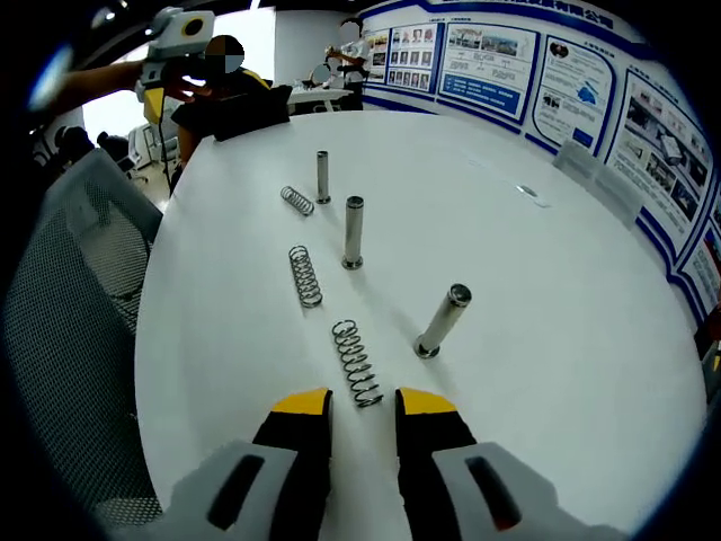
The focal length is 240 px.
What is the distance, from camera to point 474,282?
0.618ft

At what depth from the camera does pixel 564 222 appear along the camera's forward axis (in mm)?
304

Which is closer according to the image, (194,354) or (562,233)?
(194,354)

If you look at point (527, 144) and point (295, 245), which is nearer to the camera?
point (295, 245)

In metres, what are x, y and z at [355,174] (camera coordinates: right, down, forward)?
(-0.013, -0.146, 0.309)

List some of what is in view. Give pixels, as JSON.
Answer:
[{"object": "mesh chair", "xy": [68, 282]}]

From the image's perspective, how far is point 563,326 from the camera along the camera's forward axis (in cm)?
16.0

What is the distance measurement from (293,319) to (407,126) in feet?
2.154

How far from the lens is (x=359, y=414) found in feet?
0.381

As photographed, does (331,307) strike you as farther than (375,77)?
No

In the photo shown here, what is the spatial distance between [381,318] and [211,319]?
0.407 feet

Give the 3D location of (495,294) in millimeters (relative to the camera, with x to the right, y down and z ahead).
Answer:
(111, 14, 181)

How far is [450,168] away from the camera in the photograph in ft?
1.195

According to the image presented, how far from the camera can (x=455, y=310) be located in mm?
103

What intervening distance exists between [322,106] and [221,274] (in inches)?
97.31

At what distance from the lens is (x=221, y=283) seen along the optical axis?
168 millimetres

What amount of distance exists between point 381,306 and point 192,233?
0.716 feet

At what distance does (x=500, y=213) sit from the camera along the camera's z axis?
0.278 metres
